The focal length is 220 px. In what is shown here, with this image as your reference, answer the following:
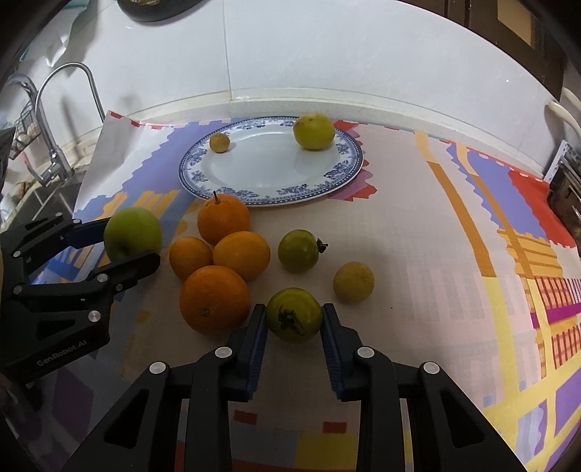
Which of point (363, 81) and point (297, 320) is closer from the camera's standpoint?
point (297, 320)

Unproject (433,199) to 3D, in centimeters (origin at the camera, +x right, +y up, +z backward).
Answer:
(15.6, 5.6, -21.0)

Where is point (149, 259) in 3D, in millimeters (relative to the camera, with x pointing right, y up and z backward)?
(-96, -6, -126)

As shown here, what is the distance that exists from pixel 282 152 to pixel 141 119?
1.101 ft

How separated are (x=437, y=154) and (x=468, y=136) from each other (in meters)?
0.100

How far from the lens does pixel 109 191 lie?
0.770 ft

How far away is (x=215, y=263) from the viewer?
13.7 cm

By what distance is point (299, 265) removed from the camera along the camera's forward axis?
5.73 inches

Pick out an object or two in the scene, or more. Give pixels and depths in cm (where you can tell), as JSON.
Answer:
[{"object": "faucet", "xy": [45, 130]}, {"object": "pale yellow fruit", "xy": [353, 282], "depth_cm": 12.9}, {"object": "dried stem", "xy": [294, 315], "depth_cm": 10.0}, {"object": "colourful cloth", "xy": [453, 272], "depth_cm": 15.3}]

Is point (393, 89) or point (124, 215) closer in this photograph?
point (124, 215)

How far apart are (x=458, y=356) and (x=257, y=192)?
0.696ft

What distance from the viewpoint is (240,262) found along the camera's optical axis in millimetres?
134

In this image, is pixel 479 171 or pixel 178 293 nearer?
pixel 178 293

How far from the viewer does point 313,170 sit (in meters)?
0.227

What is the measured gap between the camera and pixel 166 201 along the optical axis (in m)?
0.208

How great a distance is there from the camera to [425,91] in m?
0.246

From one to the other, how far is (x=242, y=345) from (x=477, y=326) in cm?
17.0

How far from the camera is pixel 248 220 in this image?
164 millimetres
